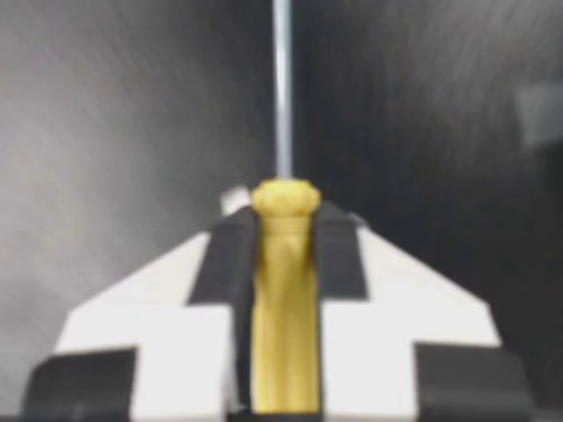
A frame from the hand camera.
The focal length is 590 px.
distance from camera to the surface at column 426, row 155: 0.21 m
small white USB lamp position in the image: Not in view
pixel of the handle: column 284, row 309
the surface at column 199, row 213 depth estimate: 0.21 m
